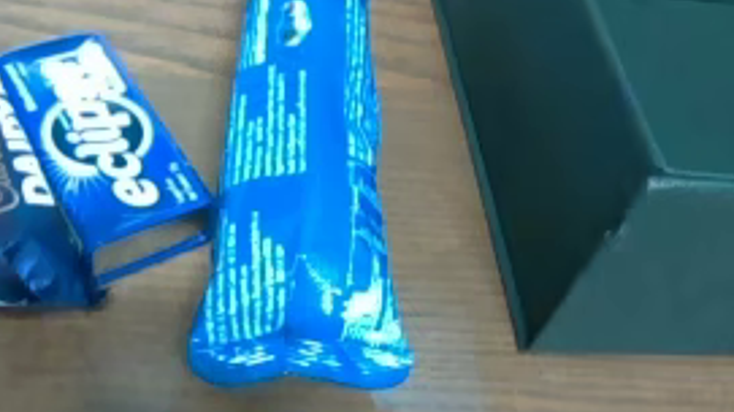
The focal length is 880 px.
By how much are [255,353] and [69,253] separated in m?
0.055

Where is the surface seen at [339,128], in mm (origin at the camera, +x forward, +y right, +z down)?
(245, -8, -21)

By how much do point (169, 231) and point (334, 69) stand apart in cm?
6.8

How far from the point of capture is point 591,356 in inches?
10.50

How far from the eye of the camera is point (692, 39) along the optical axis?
377mm

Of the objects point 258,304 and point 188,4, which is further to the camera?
point 188,4

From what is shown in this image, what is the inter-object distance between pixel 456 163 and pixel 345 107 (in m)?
0.067

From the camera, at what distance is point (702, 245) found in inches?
8.89

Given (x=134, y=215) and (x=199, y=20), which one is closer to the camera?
(x=134, y=215)

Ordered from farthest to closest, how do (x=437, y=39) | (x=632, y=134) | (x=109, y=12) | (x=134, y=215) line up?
(x=437, y=39), (x=109, y=12), (x=134, y=215), (x=632, y=134)

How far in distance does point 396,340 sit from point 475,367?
3.6 cm

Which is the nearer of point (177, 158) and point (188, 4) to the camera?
point (177, 158)

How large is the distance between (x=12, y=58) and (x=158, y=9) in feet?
0.248

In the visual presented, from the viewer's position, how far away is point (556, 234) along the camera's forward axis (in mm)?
248

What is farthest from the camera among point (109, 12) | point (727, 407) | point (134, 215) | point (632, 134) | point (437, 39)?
point (437, 39)

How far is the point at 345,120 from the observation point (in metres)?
0.248

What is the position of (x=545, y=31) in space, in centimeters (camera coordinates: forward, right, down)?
(26.3, 5.2, -5.1)

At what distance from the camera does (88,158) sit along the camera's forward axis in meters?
0.242

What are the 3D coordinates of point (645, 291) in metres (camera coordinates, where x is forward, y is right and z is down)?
(0.240, 0.074, 0.023)

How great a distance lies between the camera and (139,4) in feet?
1.060

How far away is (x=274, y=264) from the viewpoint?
0.222 metres

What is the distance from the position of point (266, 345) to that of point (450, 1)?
179 mm

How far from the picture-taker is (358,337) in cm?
22.6
